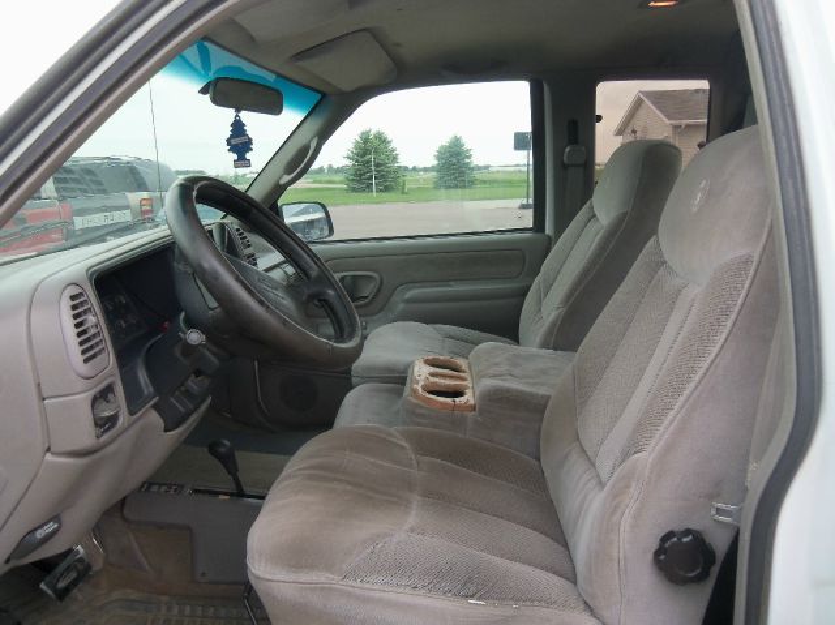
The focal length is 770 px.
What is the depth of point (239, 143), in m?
2.646
